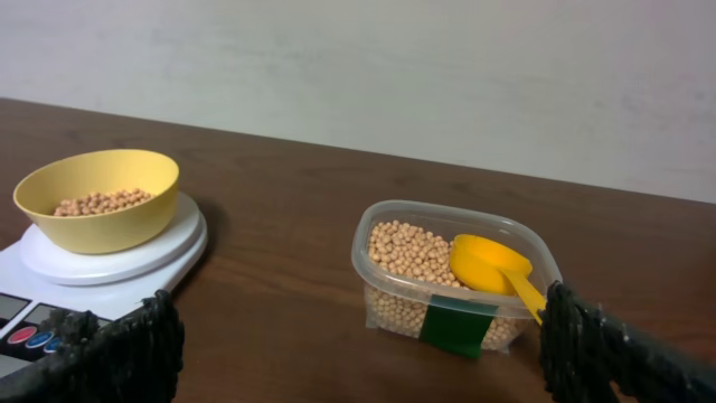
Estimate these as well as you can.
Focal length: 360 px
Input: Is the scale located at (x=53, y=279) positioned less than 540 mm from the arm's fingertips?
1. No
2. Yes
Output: 2
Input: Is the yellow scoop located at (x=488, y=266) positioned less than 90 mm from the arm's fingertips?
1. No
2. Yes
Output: 1
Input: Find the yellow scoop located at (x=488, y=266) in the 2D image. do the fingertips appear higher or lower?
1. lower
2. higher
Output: 1
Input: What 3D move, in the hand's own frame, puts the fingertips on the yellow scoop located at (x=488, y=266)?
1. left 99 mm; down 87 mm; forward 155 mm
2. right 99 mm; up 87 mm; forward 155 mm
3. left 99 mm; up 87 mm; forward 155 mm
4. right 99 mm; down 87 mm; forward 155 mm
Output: 4
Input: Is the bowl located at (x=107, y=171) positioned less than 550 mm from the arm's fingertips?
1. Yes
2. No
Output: 1
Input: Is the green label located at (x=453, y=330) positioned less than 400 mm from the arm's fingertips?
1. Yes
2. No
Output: 1
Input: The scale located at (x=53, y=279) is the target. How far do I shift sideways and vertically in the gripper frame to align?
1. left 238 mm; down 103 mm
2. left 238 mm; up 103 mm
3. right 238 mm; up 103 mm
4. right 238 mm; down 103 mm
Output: 1
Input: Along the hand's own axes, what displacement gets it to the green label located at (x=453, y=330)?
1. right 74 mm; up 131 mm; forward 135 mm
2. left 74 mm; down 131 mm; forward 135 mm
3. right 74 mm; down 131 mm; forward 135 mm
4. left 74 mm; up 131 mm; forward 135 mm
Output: 3
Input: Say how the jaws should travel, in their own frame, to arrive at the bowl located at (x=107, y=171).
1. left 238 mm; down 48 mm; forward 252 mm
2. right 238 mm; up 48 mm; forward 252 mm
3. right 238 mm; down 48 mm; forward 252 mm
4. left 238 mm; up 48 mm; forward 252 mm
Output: 1
